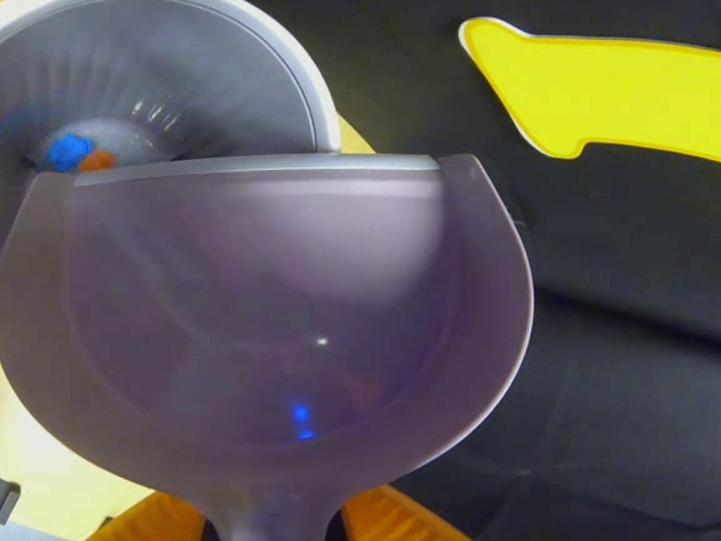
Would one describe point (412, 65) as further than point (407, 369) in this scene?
Yes

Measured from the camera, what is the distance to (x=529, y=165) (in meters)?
0.326

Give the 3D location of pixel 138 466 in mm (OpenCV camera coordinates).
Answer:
(-68, 72, 99)

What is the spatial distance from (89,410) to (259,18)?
0.233 m

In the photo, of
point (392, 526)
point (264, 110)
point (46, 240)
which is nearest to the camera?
point (392, 526)

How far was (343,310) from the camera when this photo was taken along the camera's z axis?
6.90 inches

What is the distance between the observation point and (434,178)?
179 mm

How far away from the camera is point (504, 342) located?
0.474 ft

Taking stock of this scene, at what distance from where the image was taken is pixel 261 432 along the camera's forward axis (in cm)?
14.5

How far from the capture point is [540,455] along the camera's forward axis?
1.579 feet

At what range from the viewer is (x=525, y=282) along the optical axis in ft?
0.486

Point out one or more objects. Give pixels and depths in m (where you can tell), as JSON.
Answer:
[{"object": "bin", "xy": [70, 104]}, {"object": "dustpan", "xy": [270, 321], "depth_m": 0.169}]

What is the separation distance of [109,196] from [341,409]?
0.482 ft

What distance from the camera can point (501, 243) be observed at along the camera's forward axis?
16.3 centimetres

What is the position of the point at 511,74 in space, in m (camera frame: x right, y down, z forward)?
(0.118, -0.159, 0.243)

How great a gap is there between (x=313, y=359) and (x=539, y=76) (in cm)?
25.6

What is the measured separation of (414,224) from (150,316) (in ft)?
0.414
